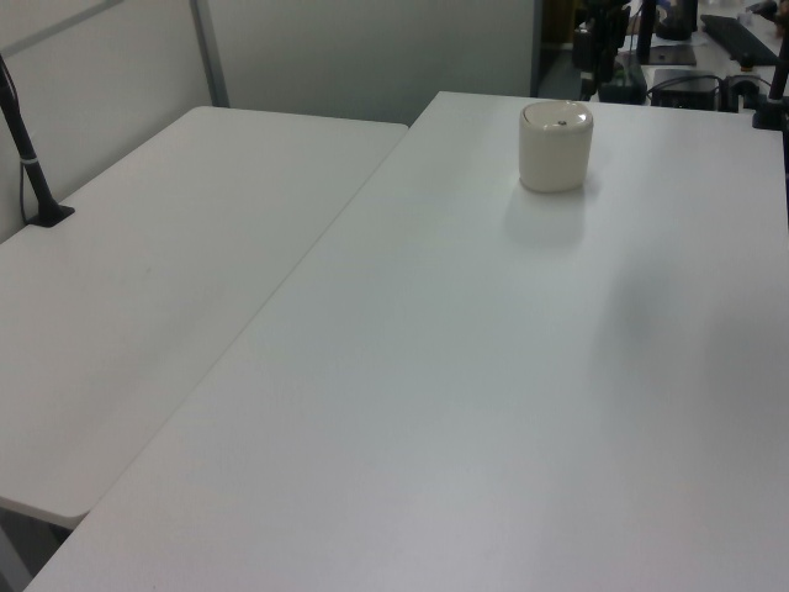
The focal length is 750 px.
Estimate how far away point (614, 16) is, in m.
1.055
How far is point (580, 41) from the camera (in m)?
1.017
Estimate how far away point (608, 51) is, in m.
1.104
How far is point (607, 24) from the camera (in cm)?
103.5
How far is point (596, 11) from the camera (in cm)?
101.3
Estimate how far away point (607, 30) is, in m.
1.035
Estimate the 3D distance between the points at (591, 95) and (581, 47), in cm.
8.4
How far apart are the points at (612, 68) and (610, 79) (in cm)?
1.7
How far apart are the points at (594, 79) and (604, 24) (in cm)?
7.5
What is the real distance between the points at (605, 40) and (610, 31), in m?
0.013
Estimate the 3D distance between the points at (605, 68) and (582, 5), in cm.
12.6
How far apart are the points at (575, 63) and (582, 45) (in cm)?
3.1
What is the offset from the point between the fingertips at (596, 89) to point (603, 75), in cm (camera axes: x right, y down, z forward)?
1.5, -2.4, 1.4
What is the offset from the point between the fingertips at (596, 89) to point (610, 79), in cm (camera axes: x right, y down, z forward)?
2.5, -1.8, 1.1
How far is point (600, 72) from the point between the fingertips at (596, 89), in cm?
3.4
